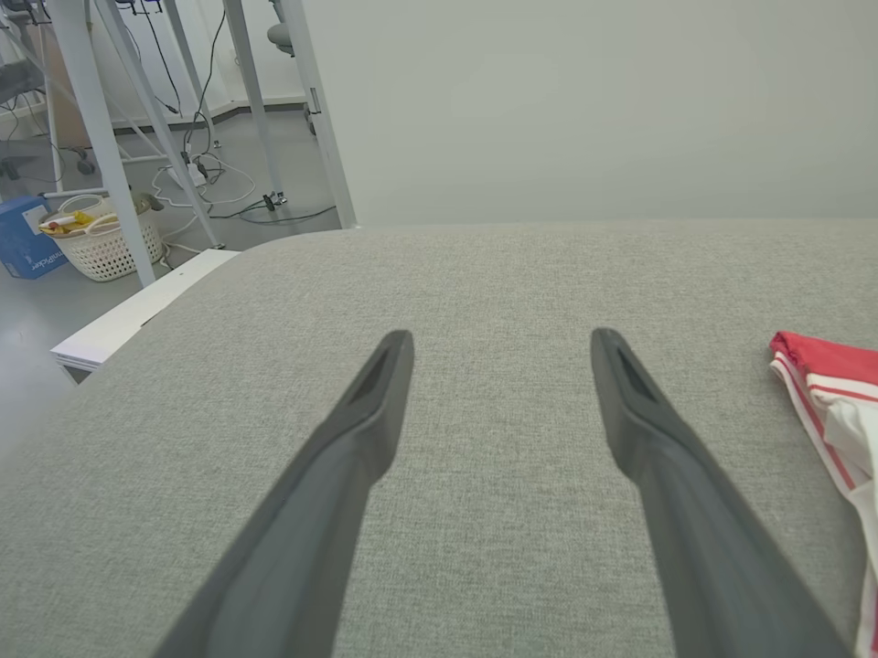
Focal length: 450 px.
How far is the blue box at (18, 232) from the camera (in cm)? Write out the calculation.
True size ~ 23.8 cm
Opposite edges: (7, 200), (34, 279)
Size in the image = sqrt((34 - 7)**2 + (279 - 200)**2) = 83 px
Distance from the camera = focal length * true size / size in the image = 450 * 23.8 / 83 = 129.0 cm
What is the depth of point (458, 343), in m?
0.288
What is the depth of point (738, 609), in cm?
5.3
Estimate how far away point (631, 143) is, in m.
0.613
